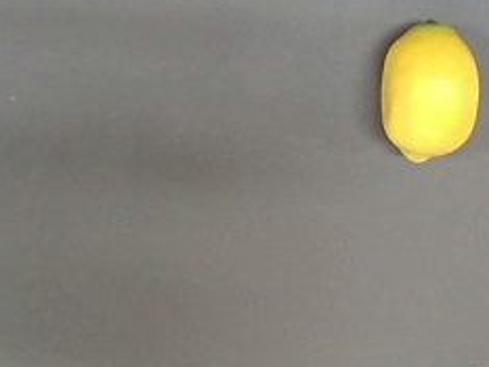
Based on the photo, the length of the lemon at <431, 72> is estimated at 9 cm.
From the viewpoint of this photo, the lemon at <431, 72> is 50 cm away.
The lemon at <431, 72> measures 6 cm across.
